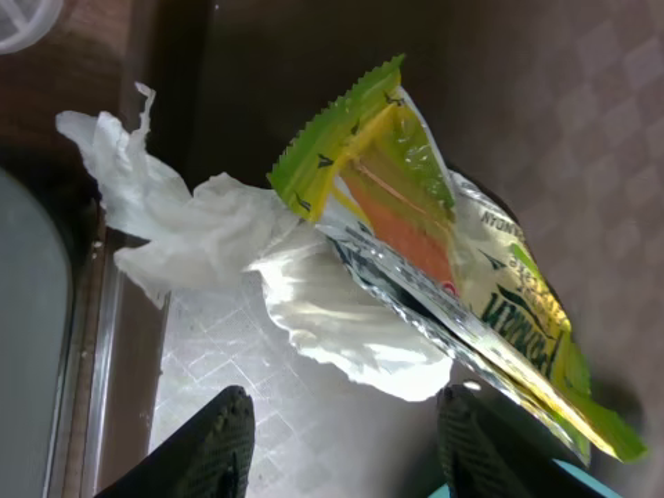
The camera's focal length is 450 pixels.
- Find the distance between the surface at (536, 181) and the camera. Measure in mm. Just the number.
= 141
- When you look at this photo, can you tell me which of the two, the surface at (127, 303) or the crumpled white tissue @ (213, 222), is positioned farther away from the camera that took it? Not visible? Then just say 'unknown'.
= surface at (127, 303)
